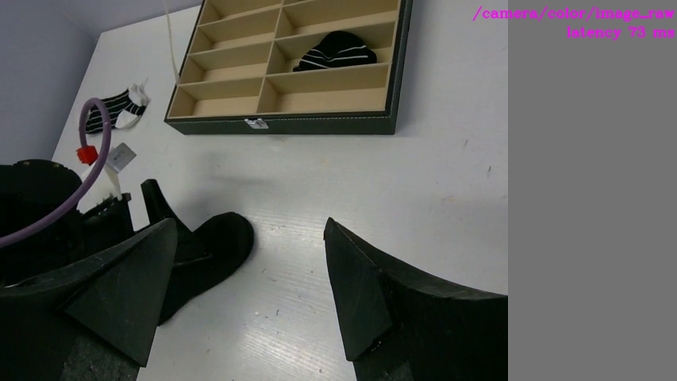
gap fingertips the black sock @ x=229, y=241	0.264 m
